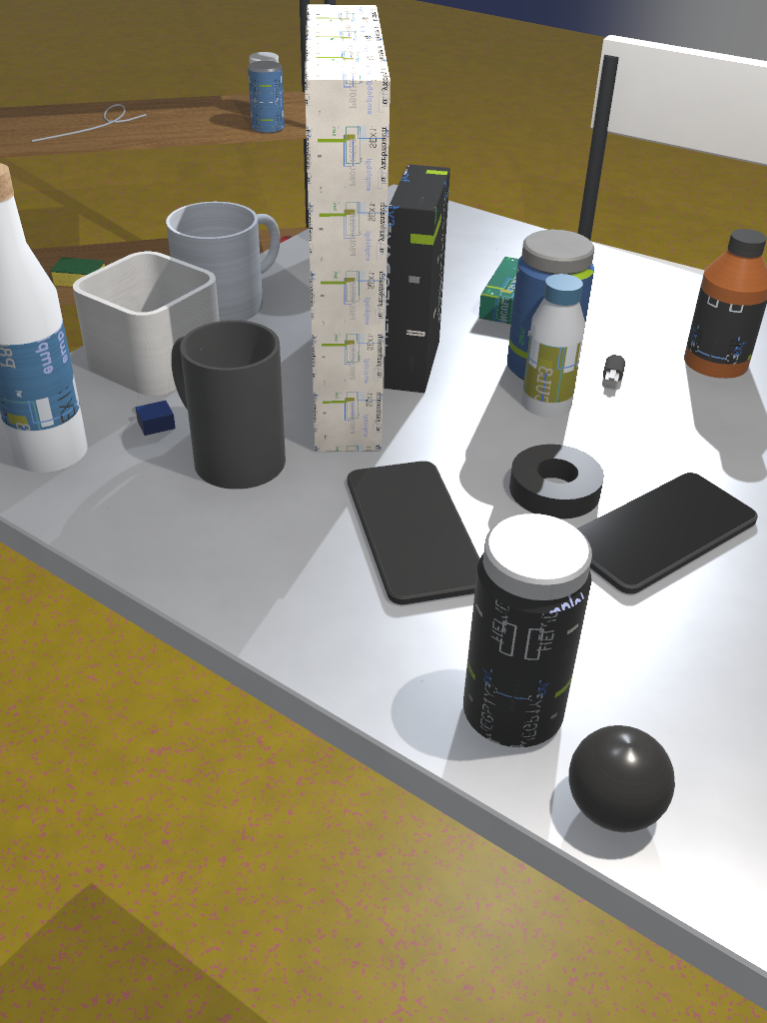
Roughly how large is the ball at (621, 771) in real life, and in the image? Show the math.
Actual span ≈ 5.5 cm
Opposite edges: (621, 725), (621, 831)
Span in the image = 831 - 725 = 106 px
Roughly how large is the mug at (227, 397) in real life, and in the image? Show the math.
Actual span ≈ 12.9 cm
Opposite edges: (223, 321), (232, 489)
Span in the image = sqrt((232 - 223)^2 + (489 - 321)^2) = 168 px
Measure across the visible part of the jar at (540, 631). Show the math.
Actual span ≈ 5.9 cm
Opposite edges: (471, 623), (579, 637)
Span in the image = sqrt((579 - 471)^2 + (637 - 623)^2) = 109 px
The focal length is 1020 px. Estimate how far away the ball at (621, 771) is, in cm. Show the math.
Distance = focal length * actual span / span in the image = 1020 * 5.5 / 106 = 52.9 cm
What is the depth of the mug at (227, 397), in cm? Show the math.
Distance = focal length * actual span / span in the image = 1020 * 12.9 / 168 = 78.3 cm
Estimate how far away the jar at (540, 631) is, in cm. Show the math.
Distance = focal length * actual span / span in the image = 1020 * 5.9 / 109 = 55.2 cm
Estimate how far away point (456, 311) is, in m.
1.03
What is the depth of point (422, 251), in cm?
82.2
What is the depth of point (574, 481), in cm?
78.0
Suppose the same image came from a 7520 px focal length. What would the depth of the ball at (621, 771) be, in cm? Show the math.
Distance = focal length * actual span / span in the image = 7520 * 5.5 / 106 = 390.2 cm
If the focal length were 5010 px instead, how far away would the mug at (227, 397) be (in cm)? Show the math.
Distance = focal length * actual span / span in the image = 5010 * 12.9 / 168 = 384.7 cm
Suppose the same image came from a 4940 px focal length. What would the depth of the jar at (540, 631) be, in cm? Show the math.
Distance = focal length * actual span / span in the image = 4940 * 5.9 / 109 = 267.4 cm
